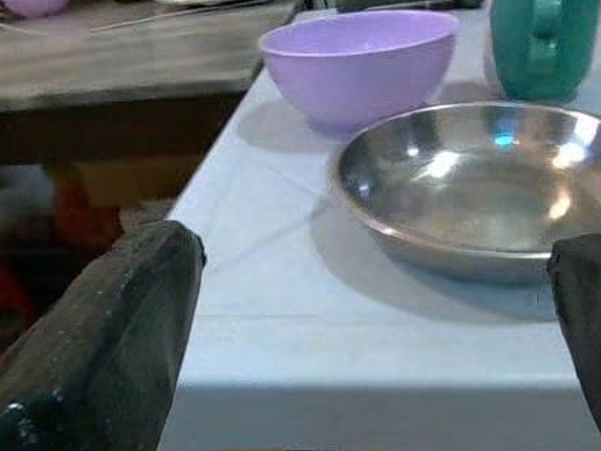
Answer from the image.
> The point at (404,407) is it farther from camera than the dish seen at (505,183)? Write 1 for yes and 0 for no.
0
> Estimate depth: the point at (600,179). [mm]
The depth is 260 millimeters.
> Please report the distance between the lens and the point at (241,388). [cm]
Close to 18.9 centimeters.
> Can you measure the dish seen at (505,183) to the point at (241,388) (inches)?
It's about 6.9 inches.
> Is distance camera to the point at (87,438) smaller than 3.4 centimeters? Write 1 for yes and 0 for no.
0
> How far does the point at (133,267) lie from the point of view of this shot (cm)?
Around 7.8 centimeters.
